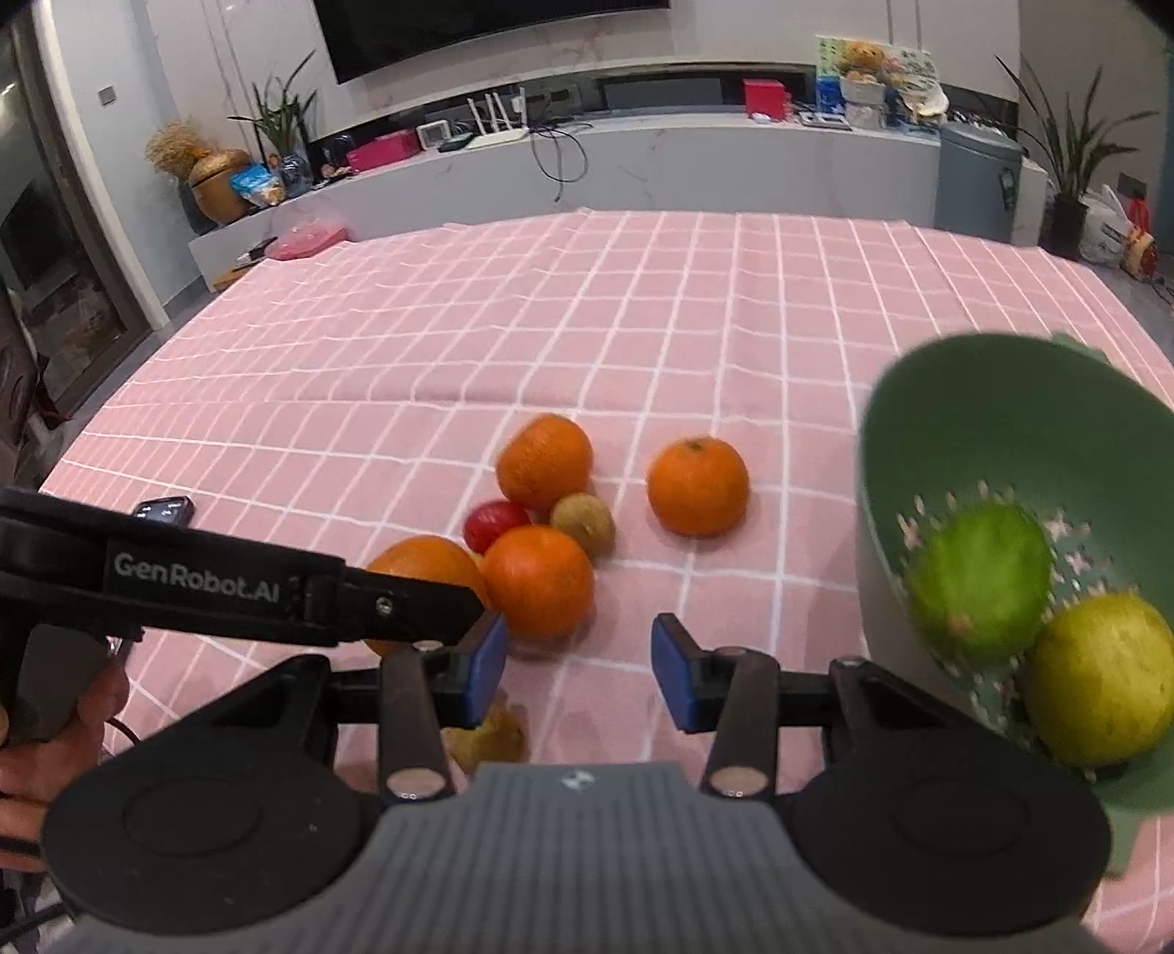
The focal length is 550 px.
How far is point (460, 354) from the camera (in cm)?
37.1
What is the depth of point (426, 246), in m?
0.559
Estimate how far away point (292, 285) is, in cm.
58.9
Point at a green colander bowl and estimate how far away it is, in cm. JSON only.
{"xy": [1033, 422], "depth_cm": 18.4}
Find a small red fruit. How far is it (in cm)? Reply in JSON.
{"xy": [491, 518], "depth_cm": 23.1}
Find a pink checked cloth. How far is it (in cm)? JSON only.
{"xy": [340, 405], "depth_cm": 35.7}
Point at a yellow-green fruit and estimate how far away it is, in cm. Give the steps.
Pixel: (580, 514)
Endpoints: (560, 500), (614, 544)
Span in the image = sqrt((614 - 560)^2 + (544 - 500)^2) = 70 px
True span ≈ 2.9 cm
Distance = focal length * true span / span in the image = 550 * 2.9 / 70 = 22.8 cm
